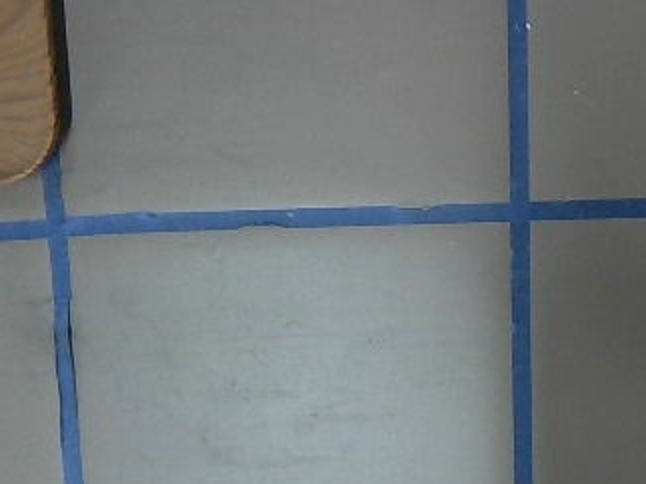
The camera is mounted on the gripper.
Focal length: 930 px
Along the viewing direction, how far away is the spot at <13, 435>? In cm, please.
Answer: 51.6
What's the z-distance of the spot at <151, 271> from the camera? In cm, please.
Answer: 49.8
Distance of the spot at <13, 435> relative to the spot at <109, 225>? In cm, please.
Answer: 12.6
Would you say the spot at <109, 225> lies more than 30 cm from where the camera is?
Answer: Yes.
